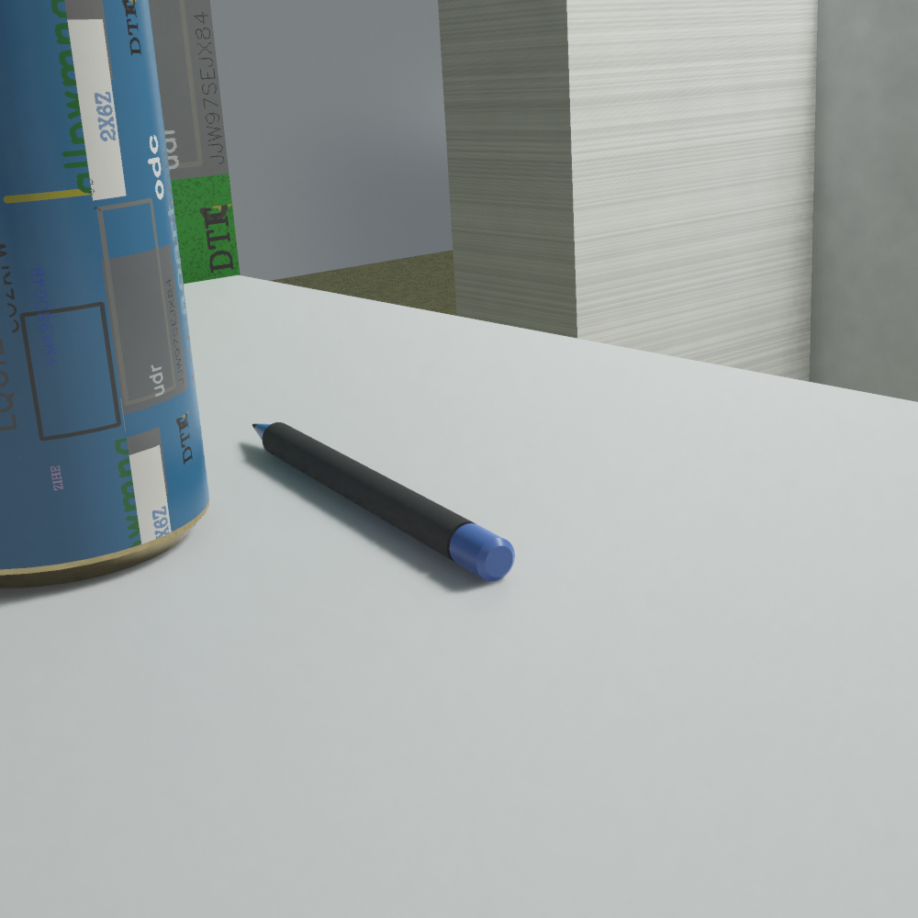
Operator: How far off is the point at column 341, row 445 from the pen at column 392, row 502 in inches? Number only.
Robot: 2.3
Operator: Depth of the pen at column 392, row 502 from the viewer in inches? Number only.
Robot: 8.8
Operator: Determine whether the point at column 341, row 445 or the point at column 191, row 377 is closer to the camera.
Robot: point at column 191, row 377
